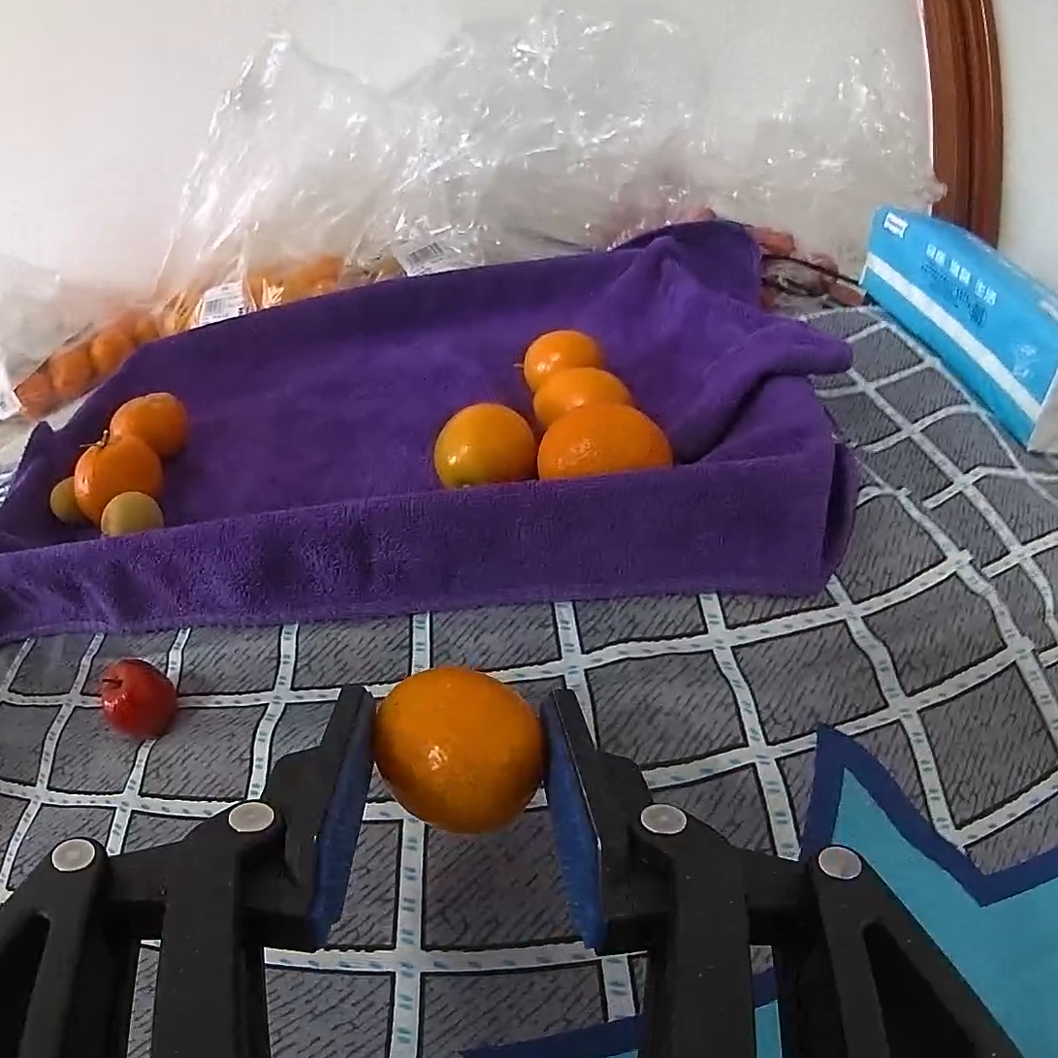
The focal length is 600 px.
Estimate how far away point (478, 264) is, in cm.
32.7
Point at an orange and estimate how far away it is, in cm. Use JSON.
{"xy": [459, 744], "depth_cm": 10.1}
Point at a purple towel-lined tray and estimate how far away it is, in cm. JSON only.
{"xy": [287, 420], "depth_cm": 27.6}
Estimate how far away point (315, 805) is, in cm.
7.9
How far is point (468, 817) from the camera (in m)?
0.100
